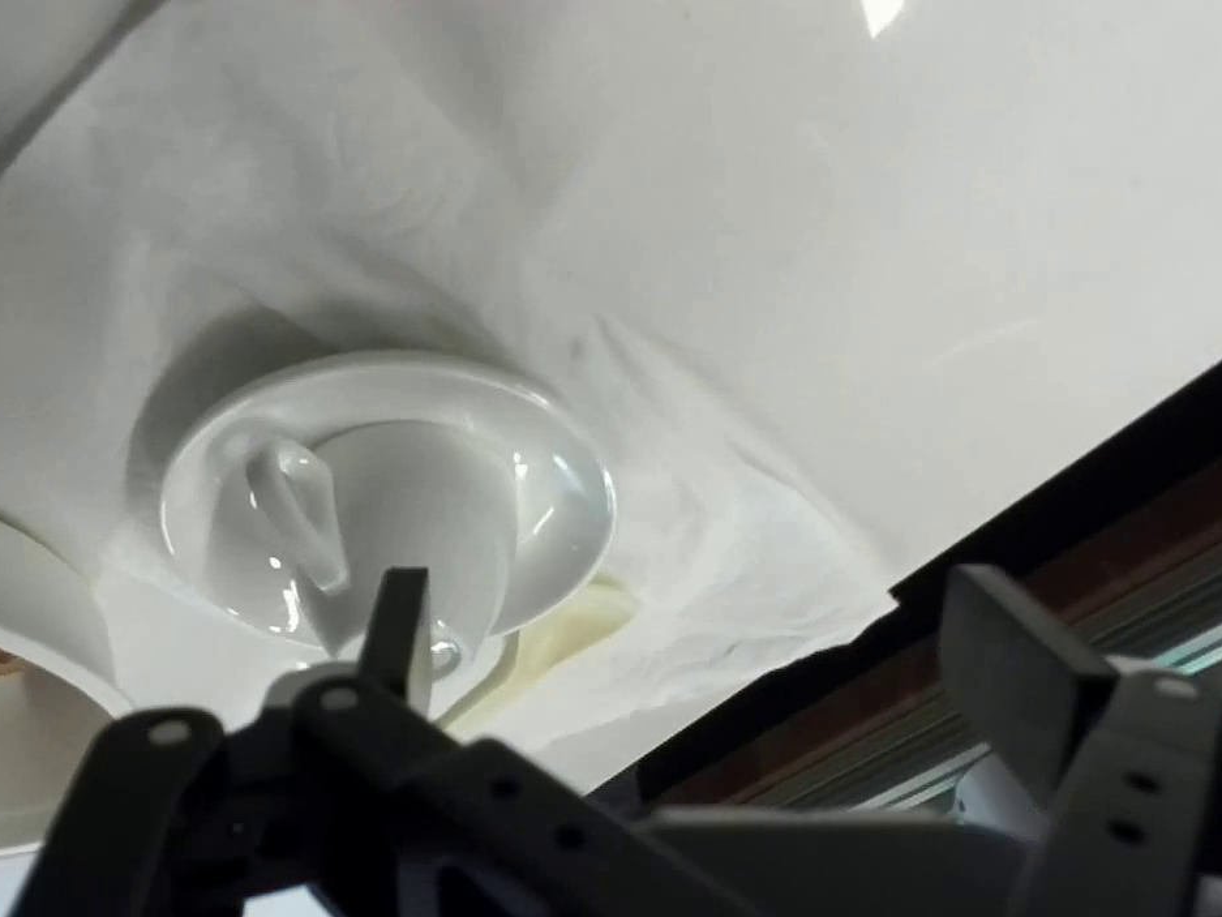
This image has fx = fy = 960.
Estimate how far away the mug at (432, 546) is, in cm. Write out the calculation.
Physical size ≈ 5.7 cm
Opposite edges: (295, 566), (517, 534)
Apparent size = √((517 - 295)² + (566 - 534)²) = 224 px
Depth = focal length × physical size / apparent size = 960 × 5.7 / 224 = 24.4 cm
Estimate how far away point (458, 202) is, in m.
0.201
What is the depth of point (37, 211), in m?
0.192
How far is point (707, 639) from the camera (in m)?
0.335
